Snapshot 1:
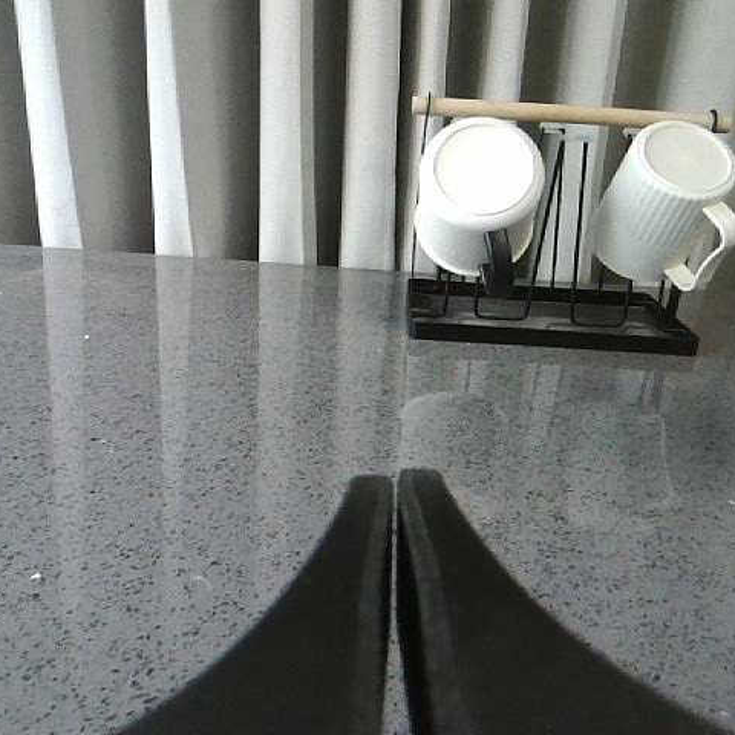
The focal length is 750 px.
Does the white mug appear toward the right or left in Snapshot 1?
right

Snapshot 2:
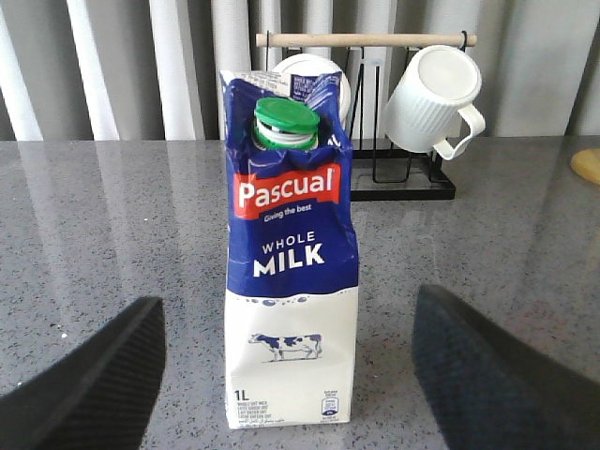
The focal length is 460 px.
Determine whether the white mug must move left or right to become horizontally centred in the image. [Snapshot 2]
left

